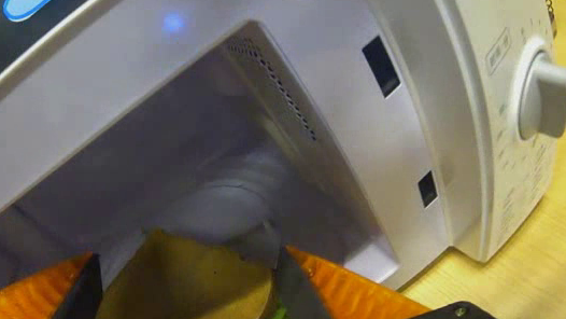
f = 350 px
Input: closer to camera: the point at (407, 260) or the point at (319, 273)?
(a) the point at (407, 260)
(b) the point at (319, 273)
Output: b
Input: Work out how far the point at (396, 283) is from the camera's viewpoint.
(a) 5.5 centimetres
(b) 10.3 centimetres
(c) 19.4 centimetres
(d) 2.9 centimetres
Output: c
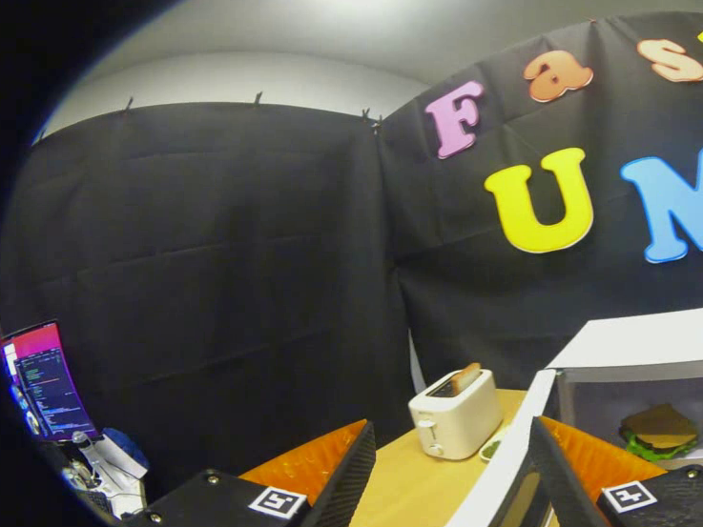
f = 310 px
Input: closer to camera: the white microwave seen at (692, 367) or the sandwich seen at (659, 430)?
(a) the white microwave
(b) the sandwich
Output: a
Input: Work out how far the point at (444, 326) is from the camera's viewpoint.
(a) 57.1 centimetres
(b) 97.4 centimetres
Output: b
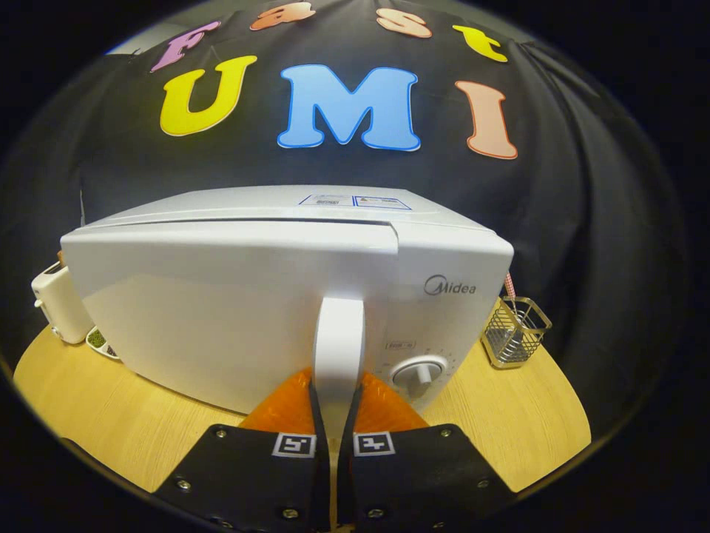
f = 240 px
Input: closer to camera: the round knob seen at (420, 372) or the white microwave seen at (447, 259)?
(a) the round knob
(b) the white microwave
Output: b
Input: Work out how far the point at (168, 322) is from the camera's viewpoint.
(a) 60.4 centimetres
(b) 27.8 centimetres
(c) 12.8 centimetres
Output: c
